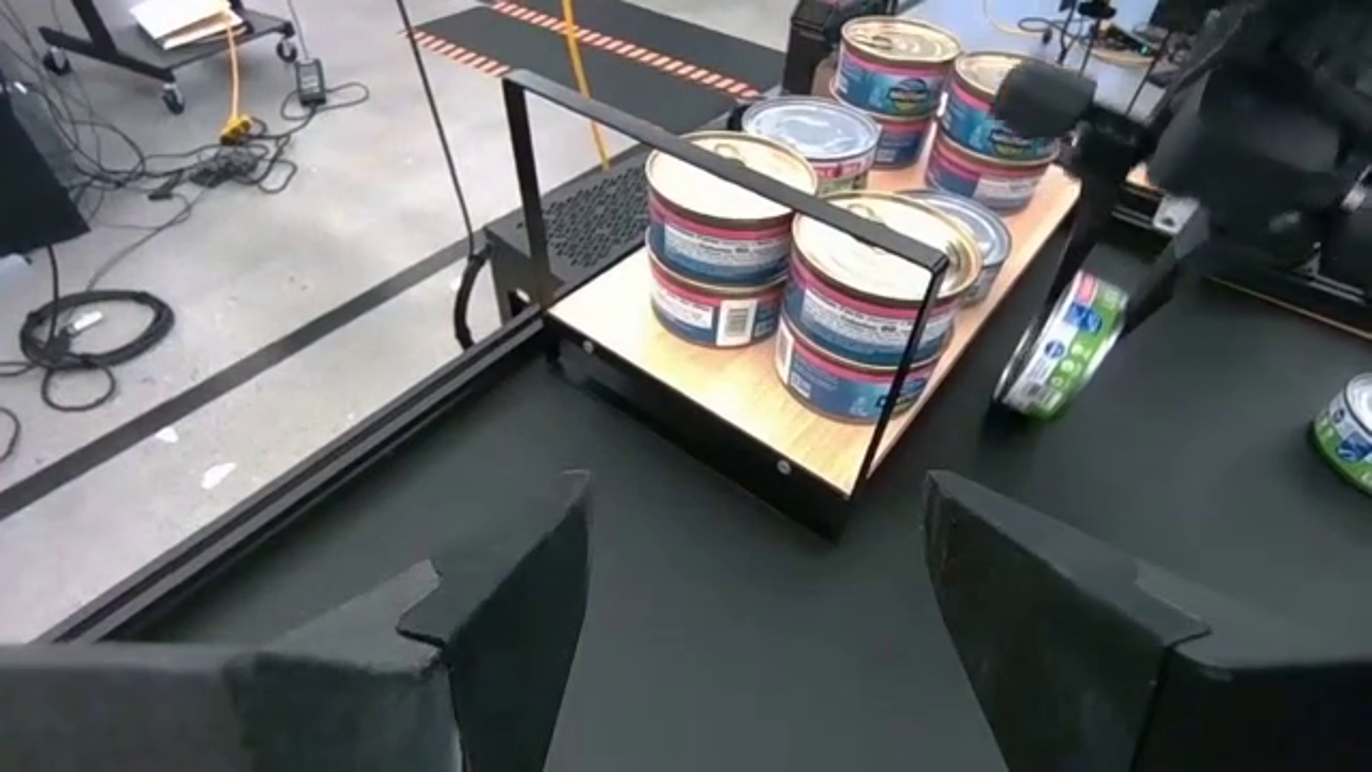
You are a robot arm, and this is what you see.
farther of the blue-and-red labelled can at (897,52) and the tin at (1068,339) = The blue-and-red labelled can.
